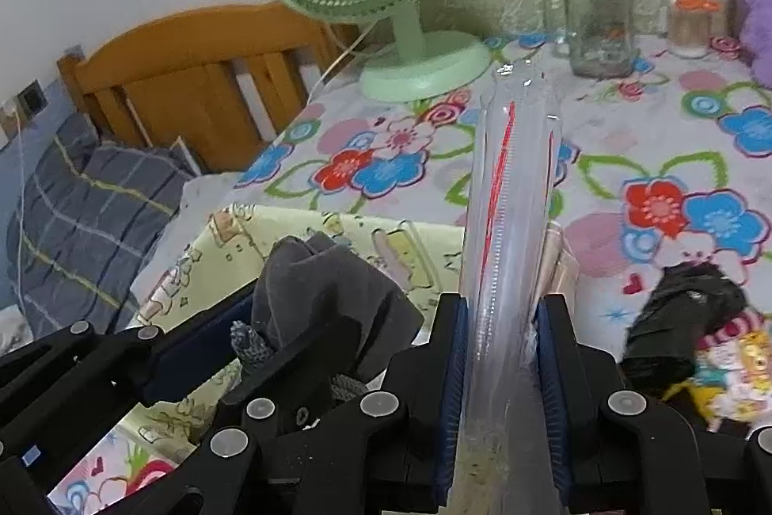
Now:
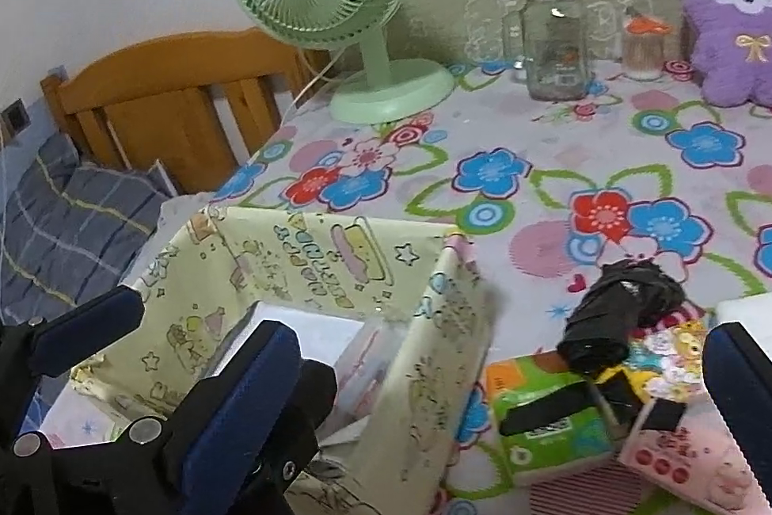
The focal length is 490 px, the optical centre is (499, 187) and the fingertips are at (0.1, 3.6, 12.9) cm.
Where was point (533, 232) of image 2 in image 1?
[584, 225]
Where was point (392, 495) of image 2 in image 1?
out of view
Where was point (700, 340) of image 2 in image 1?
[765, 353]
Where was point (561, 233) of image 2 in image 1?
[614, 226]
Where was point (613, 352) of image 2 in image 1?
[679, 370]
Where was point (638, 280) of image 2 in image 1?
[705, 290]
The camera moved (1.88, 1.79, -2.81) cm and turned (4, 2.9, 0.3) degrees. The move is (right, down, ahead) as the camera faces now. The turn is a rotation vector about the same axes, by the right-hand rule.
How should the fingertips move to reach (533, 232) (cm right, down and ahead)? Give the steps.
Match in image 1: (584, 225)
Lens distortion: small
Without the rotation = (584, 225) rotated by (-4, -2.9, -0.3) degrees = (559, 259)
Parallax in y = 259 - 232 = 27 px
Pixels from centre = 259 - 187 = 72 px
Depth = (focal length * move down - pixels from centre * move ahead) / parallax = (490 * 1.79 - 72 * (-2.81)) / 27 = (877.1 - (-202.32)) / 27 = 1079.42 / 27 = 40.0 cm
Right of the camera = (x - centre x) * depth / focal length = (533 - 499) * 40.0 / 490 = 2.8 cm
Down from the camera = (y - centre y) * depth / focal length = (232 - 187) * 40.0 / 490 = 3.7 cm
Offset = (right, down, depth) - fingertips = (2.8, 3.7, 40.0) - (0.1, 3.6, 12.9) = (2.7, 0.1, 27.1) cm
Would closing now pinch that exact spot? no
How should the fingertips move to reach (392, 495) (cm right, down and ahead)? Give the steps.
Match in image 1: out of view, so can't triangulate
Estimated depth ≈ 16.7 cm
Right of the camera ≈ -4.4 cm
Down from the camera ≈ 12.5 cm
Offset = (right, down, depth) - fingertips = (-4.4, 12.5, 16.7) - (0.1, 3.6, 12.9) = (-4.5, 8.9, 3.8) cm
Would closing now pinch that exact spot? no
